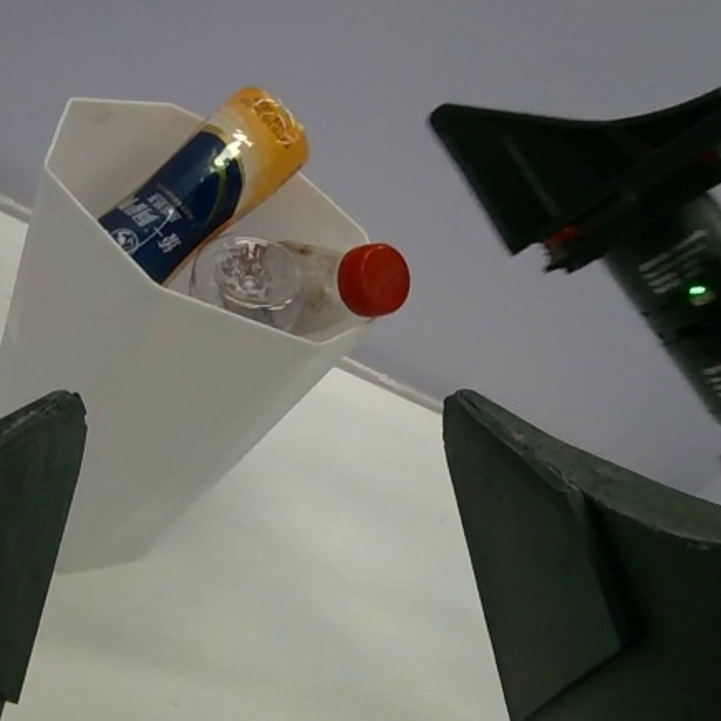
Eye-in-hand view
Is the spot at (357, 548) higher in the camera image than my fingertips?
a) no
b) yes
a)
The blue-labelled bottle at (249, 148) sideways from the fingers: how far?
left 1.8 cm
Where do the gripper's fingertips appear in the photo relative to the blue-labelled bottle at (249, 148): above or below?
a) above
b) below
b)
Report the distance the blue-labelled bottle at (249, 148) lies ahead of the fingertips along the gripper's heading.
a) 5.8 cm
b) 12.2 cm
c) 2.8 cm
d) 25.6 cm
d)
